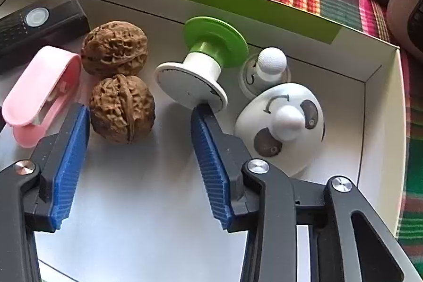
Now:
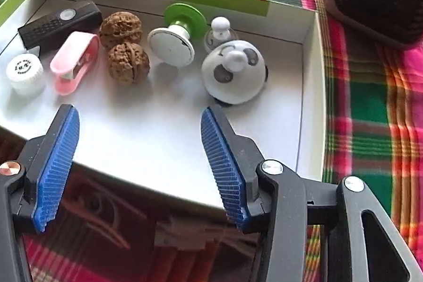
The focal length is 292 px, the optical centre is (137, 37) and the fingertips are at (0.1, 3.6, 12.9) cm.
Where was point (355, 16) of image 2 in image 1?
out of view
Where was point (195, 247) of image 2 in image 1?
out of view
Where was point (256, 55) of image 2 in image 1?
[316, 110]
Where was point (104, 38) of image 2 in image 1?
[89, 62]
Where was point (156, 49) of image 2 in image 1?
[168, 88]
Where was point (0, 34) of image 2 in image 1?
out of view
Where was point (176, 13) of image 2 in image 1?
[202, 32]
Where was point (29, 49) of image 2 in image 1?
out of view
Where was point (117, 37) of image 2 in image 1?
[108, 64]
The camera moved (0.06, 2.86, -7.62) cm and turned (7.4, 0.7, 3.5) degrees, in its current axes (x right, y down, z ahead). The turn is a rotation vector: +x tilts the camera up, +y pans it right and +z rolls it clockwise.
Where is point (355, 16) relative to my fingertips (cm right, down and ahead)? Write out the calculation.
In image 1: out of view, so can't triangulate
Depth: about 19.2 cm
Right of the camera: about 18.1 cm
Down from the camera: about -1.7 cm
From the fingertips = (right, down, depth) - fingertips = (18.1, -1.7, 19.2) - (0.1, 3.6, 12.9) = (18.0, -5.3, 6.3) cm
If I closed now, would that point be between the fingertips? no
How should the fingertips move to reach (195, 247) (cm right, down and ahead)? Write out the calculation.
In image 1: out of view, so can't triangulate
Depth: about 11.6 cm
Right of the camera: about 2.9 cm
Down from the camera: about 10.5 cm
From the fingertips = (right, down, depth) - fingertips = (2.9, 10.5, 11.6) - (0.1, 3.6, 12.9) = (2.8, 6.9, -1.3) cm
If I closed now, would that point be between the fingertips? no
